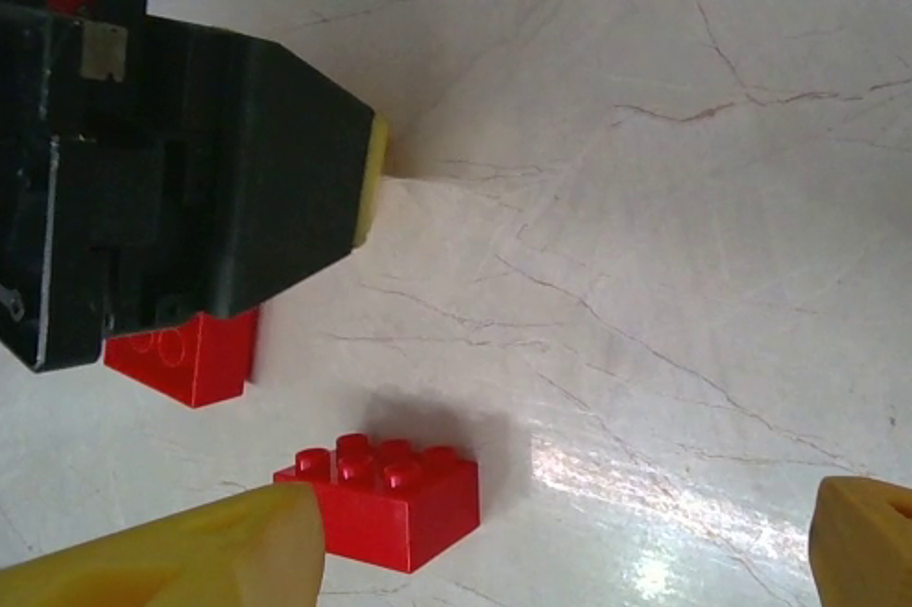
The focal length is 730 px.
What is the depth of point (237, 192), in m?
0.146
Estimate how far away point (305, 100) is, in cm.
15.3
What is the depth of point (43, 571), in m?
0.068
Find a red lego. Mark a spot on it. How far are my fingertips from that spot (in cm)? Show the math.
Where the fingertips would meet: pixel (564, 521), depth ≈ 9.3 cm
Red lego: pixel (386, 495), depth ≈ 18.3 cm
Ahead = object depth − fingertip depth = 18.3 − 9.3 = 9.0 cm
Right of the fingertips ≈ -4.3 cm
Down from the fingertips ≈ 2.8 cm
Straight-line distance = √(ahead² + right² + down²) = √(9.0² + (-4.3)² + 2.8²) = 10.4 cm
